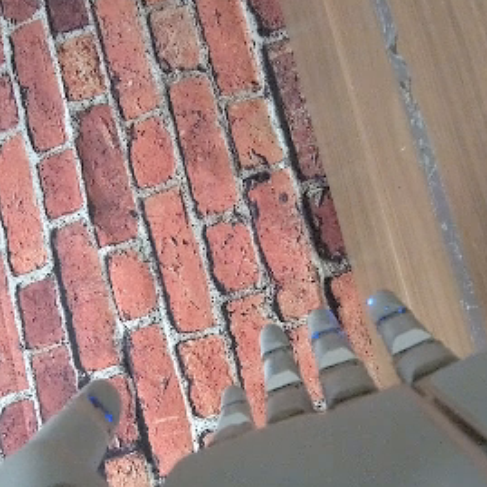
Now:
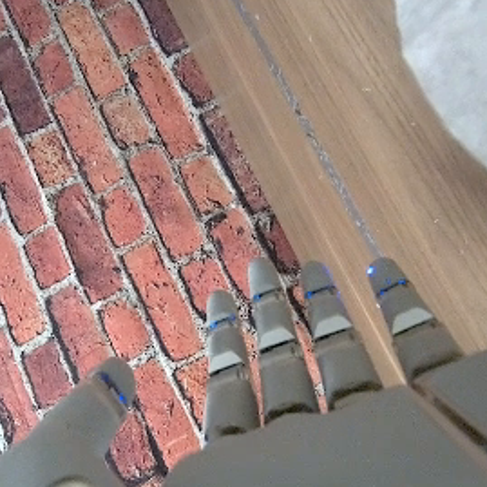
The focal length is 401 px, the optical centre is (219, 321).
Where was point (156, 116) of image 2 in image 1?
[211, 38]
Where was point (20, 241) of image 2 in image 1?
[34, 159]
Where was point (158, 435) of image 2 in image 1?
[147, 409]
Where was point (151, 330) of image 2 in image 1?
[159, 291]
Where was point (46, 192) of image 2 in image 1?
[70, 107]
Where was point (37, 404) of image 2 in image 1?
[24, 344]
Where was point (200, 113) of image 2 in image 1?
[263, 43]
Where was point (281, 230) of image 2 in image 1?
[332, 207]
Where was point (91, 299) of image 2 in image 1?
[100, 242]
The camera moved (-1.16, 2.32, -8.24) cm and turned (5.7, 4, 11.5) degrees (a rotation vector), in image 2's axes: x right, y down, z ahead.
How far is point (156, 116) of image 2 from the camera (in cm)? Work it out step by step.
Match in image 1: (211, 38)
Lens distortion: small, but non-square pixels can throw off triangulation
Depth ~ 63.9 cm
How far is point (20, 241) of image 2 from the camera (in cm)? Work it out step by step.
Match in image 1: (34, 159)
Lens distortion: small, but non-square pixels can throw off triangulation
Depth ~ 63.2 cm
